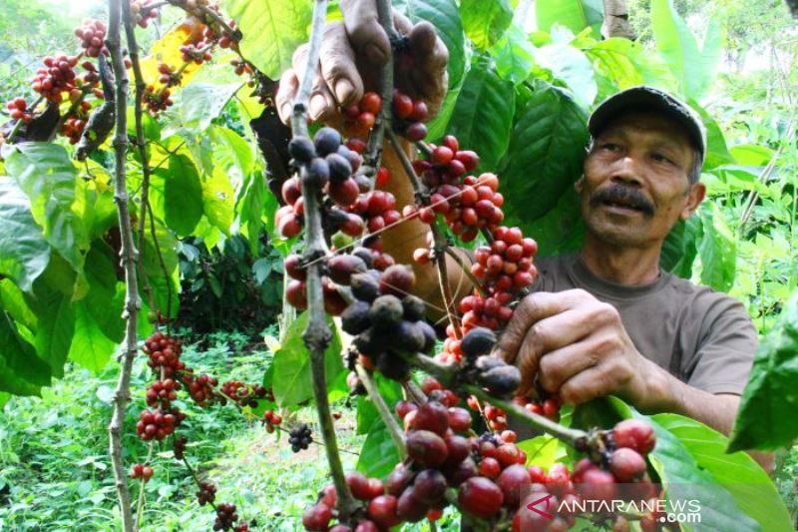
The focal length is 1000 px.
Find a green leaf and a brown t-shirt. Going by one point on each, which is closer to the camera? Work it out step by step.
Green leaf: at (543, 154), depth ≈ 141.6 cm
Brown t-shirt: at (670, 322), depth ≈ 156.3 cm
Compare the depths: 141.6 < 156.3
Closer to the camera: green leaf
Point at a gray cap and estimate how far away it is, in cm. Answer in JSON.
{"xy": [649, 104], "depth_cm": 154.6}
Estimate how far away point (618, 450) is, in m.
0.777
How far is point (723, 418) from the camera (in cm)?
127.7
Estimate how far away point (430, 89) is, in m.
1.094
